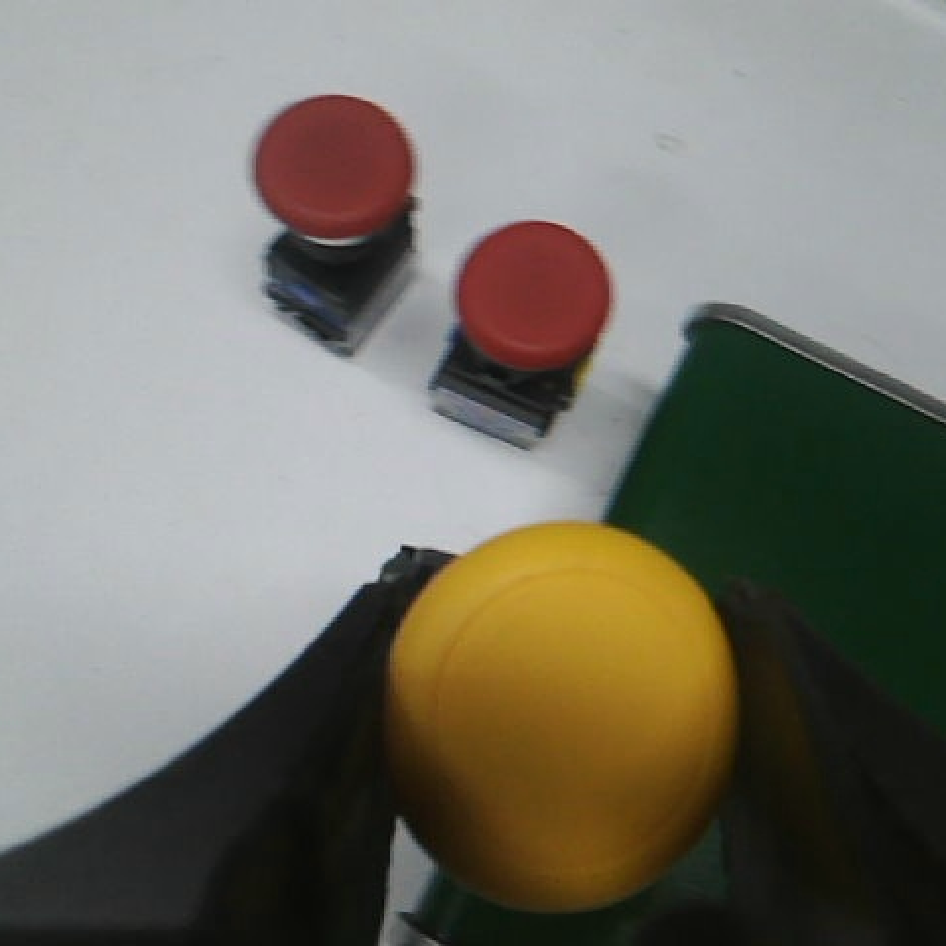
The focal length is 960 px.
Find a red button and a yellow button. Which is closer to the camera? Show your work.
Red button: at (332, 156), depth ≈ 23.3 cm
Yellow button: at (564, 688), depth ≈ 10.1 cm
Comparison: 10.1 < 23.3
Answer: yellow button
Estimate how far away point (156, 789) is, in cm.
7.4
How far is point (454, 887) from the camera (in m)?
0.196
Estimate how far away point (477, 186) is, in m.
0.322
